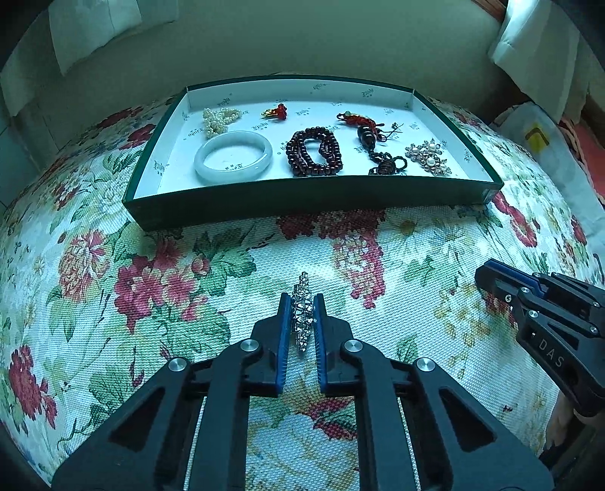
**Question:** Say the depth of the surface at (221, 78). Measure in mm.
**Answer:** 378

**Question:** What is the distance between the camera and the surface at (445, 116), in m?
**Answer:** 0.228

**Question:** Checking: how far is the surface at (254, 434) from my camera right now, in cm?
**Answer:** 8.9

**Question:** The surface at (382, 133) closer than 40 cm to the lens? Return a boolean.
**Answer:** true

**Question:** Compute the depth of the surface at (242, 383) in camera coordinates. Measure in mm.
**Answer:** 62

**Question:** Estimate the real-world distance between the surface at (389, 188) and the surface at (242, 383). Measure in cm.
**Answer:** 14.7

